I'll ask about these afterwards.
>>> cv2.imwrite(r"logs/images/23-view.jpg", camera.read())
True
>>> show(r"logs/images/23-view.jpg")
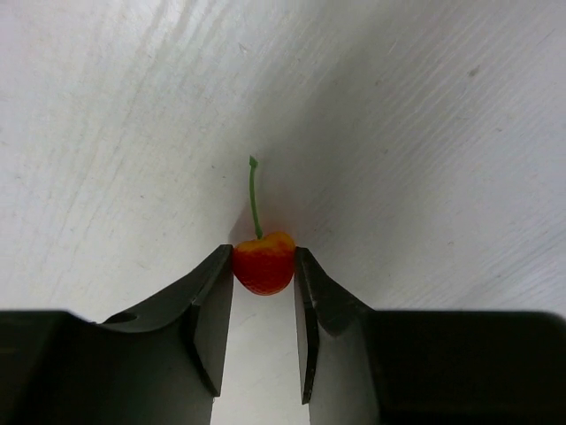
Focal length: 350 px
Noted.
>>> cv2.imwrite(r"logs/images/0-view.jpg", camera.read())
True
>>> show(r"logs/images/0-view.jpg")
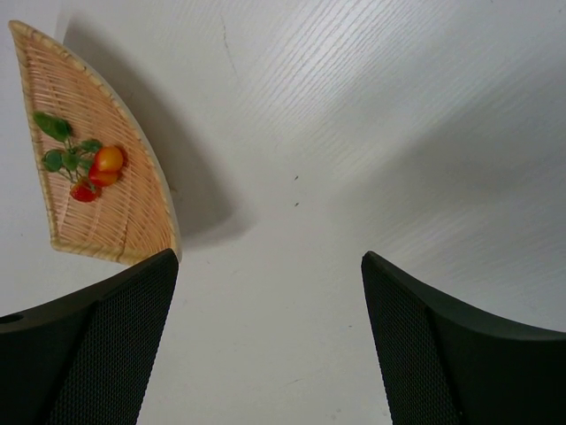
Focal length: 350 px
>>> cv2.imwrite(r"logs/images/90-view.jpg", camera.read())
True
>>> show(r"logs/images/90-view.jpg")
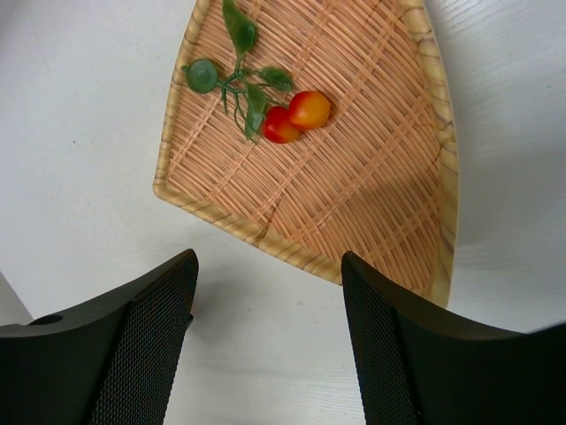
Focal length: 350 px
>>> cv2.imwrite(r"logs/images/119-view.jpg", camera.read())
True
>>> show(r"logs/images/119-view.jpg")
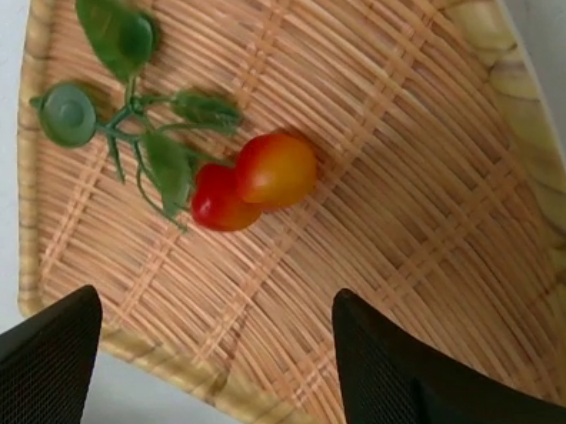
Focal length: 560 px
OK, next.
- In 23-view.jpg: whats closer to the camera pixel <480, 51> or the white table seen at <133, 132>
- Pixel <480, 51>.
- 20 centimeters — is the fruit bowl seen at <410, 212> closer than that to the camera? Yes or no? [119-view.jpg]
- Yes.
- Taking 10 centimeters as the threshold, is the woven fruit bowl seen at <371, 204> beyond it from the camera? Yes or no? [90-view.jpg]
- Yes.
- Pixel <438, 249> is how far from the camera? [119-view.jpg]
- Around 16.5 centimeters.
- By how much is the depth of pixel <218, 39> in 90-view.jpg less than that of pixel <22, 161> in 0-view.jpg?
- 19.2 centimeters.
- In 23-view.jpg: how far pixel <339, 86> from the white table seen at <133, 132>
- Around 7.5 centimeters.
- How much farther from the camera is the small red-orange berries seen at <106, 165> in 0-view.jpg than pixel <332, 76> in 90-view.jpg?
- 10.6 centimeters.
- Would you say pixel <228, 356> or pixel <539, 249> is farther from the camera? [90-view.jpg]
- Pixel <228, 356>.
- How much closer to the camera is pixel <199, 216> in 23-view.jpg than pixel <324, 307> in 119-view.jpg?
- 5.5 centimeters.
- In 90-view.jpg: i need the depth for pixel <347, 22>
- Around 18.6 centimeters.
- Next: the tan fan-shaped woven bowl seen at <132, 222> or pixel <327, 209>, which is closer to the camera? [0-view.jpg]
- Pixel <327, 209>.
